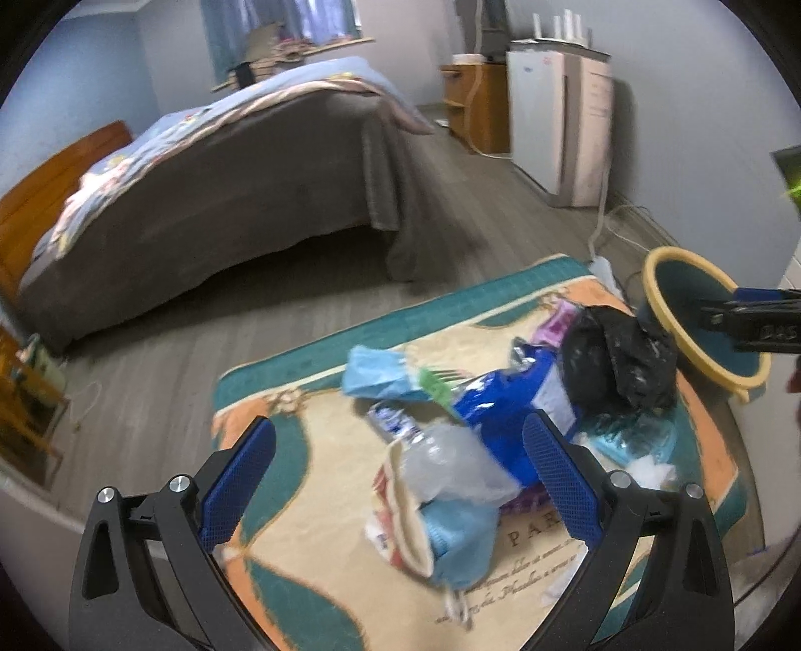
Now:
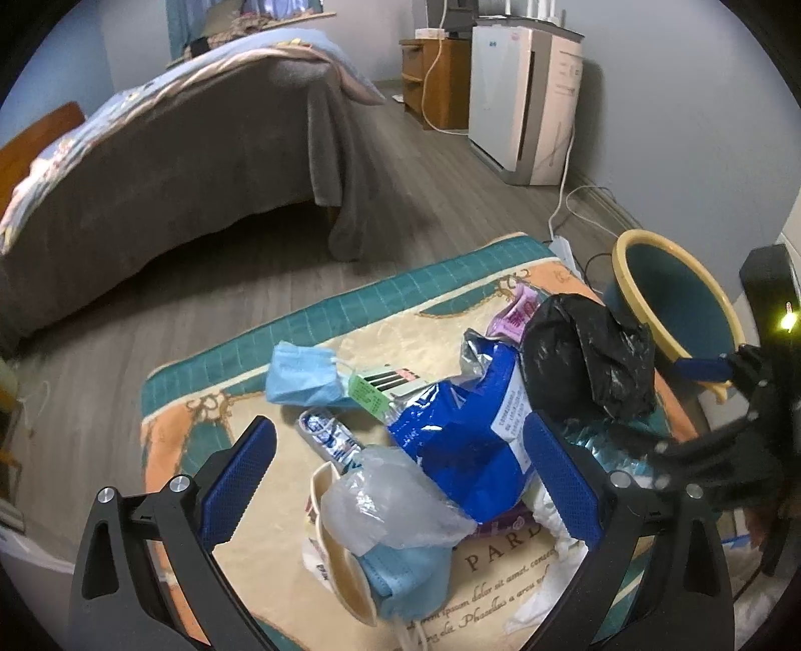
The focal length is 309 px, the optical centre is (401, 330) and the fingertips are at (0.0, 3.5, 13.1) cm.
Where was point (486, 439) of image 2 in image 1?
[529, 411]
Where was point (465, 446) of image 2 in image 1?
[512, 419]
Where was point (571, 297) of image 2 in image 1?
[602, 308]
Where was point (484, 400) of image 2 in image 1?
[528, 382]
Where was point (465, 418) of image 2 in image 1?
[513, 396]
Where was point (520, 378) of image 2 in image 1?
[558, 372]
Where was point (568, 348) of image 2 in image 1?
[599, 351]
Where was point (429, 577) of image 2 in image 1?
[477, 539]
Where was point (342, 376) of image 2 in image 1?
[410, 374]
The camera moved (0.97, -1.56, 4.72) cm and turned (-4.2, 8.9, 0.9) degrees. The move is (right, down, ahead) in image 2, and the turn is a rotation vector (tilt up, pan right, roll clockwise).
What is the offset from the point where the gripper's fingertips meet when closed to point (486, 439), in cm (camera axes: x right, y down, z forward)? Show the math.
Same point in image 1: (529, 411)
Lens distortion: small
Without the rotation = (529, 411) rotated by (4.2, -8.9, -0.9) degrees = (475, 382)
Disparity in y = 382 - 439 = -57 px
Pixels from centre = 382 - 330 = 52 px
Depth = (focal length * move down - pixels from centre * move ahead) / disparity = (309 * (-1.56) - 52 * 4.72) / (-57) = (-482.04 - 245.44) / (-57) = -727.48 / (-57) = 12.8 cm
Right of the camera ~ 3.8 cm
Down from the camera ~ 4.9 cm
From the fingertips = (right, down, depth) - fingertips = (3.8, 4.9, 12.8) - (0.0, 3.5, 13.1) = (3.8, 1.4, -0.3) cm
Would closing now pinch that exact spot? maybe
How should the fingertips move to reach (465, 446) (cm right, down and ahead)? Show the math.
Same point in image 1: (512, 419)
Lens distortion: small
Without the rotation = (512, 419) rotated by (4.2, -8.9, -0.9) degrees = (460, 390)
Disparity in y = 390 - 446 = -56 px
Pixels from centre = 390 - 330 = 60 px
Depth = (focal length * move down - pixels from centre * move ahead) / disparity = (309 * (-1.56) - 60 * 4.72) / (-56) = (-482.04 - 283.2) / (-56) = -765.24 / (-56) = 13.7 cm
Right of the camera ~ 3.0 cm
Down from the camera ~ 5.5 cm
From the fingertips = (right, down, depth) - fingertips = (3.0, 5.5, 13.7) - (0.0, 3.5, 13.1) = (3.0, 2.0, 0.6) cm
Would closing now pinch that exact spot? no
